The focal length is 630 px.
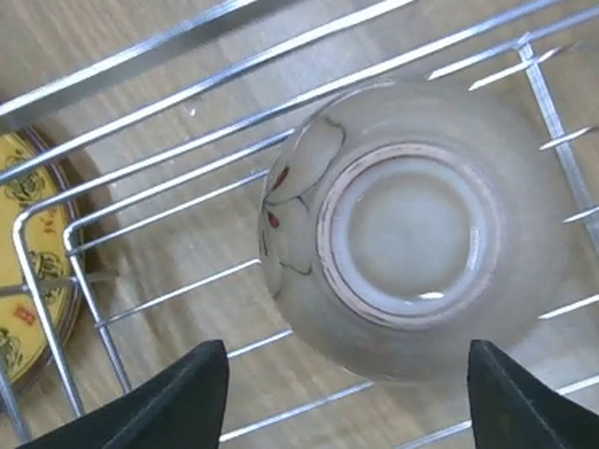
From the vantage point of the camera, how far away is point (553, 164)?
0.842 feet

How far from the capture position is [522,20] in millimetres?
260

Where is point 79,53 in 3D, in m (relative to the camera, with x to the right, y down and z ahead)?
(-0.094, -0.073, 0.291)

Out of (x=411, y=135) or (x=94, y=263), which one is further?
(x=94, y=263)

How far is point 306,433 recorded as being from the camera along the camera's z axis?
0.885ft

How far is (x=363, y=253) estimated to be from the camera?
0.180m

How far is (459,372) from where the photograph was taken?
0.606 feet

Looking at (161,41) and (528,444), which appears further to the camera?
(161,41)

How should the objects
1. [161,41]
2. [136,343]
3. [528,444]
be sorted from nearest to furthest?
[528,444], [161,41], [136,343]

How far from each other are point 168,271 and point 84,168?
5.8cm

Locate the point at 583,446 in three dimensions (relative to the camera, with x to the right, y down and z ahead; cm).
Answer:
(3.8, 2.9, 7.8)

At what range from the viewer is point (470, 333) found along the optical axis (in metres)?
0.177

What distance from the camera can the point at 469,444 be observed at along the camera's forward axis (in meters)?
0.258

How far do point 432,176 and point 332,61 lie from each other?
0.360 ft

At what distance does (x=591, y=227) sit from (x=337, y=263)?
0.434ft

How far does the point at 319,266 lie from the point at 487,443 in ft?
0.252

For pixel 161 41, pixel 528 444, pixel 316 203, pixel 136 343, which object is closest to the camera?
pixel 528 444

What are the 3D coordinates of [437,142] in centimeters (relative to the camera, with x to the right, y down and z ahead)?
(4.1, -2.4, 18.5)

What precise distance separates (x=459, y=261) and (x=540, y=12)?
0.460 ft

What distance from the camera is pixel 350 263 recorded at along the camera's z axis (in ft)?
0.593

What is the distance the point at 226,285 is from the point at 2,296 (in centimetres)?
9.8

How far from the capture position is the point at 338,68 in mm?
272
